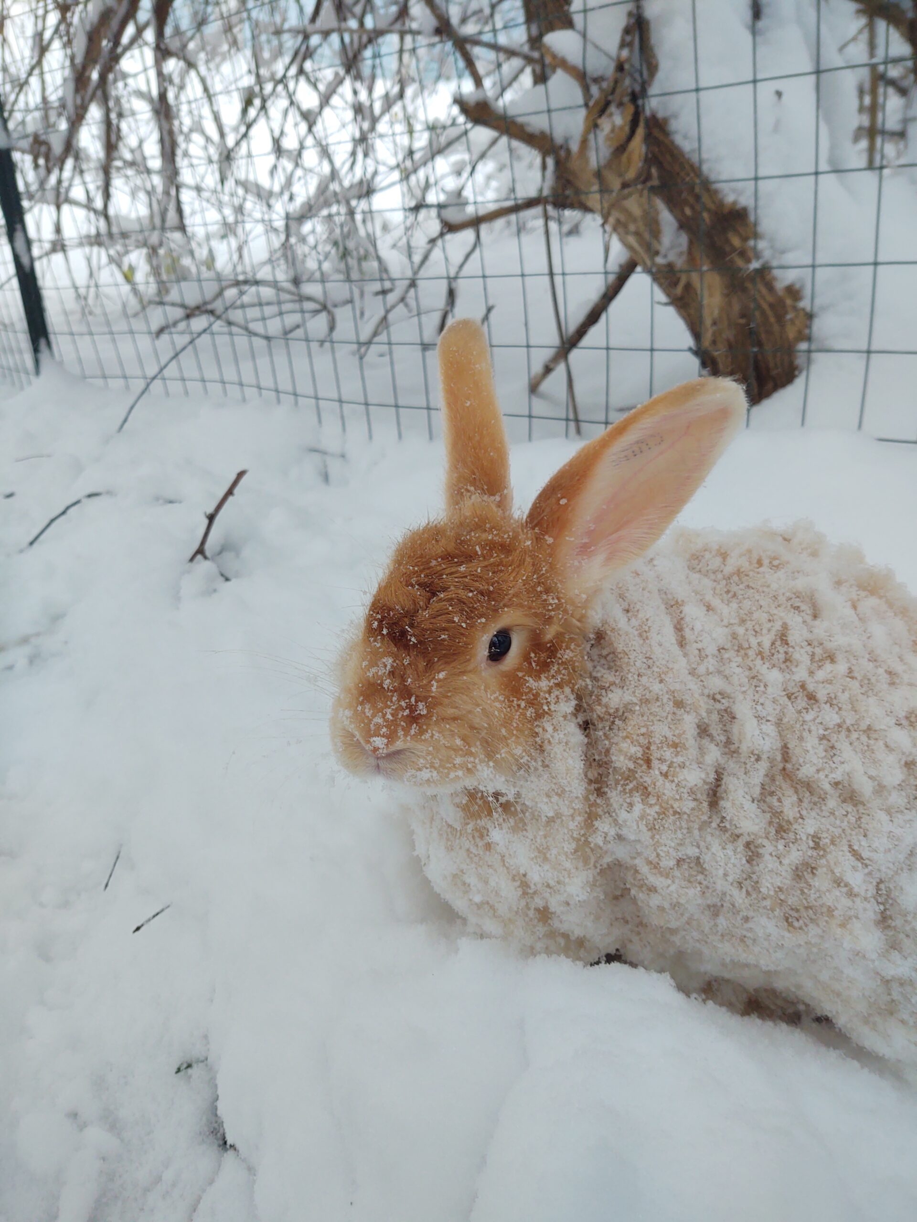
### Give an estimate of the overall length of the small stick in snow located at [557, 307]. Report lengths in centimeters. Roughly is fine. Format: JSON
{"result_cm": 29}

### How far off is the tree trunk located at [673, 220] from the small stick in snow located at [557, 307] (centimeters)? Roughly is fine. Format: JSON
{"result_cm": 14}

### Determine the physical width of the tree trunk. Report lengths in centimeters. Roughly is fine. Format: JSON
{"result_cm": 10}

